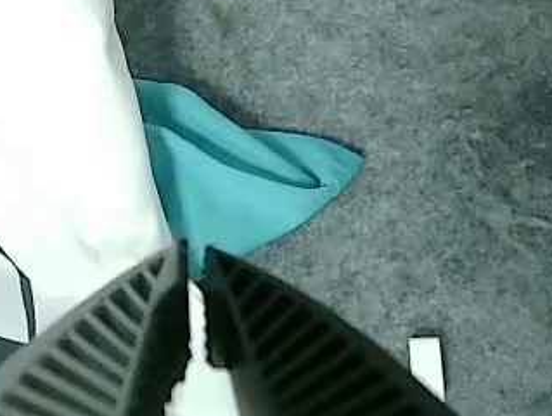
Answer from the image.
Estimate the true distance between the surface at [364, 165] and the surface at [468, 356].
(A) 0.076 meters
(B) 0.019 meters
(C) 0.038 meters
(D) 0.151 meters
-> (A)
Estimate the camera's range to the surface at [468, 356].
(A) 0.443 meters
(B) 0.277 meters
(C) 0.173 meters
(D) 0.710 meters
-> (B)
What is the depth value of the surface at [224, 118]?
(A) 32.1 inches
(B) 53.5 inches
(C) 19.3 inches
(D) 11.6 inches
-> (D)
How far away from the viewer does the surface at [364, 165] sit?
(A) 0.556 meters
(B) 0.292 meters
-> (B)
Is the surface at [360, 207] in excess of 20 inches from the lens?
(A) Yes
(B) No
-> (B)
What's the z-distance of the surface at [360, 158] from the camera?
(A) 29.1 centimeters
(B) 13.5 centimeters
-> (A)
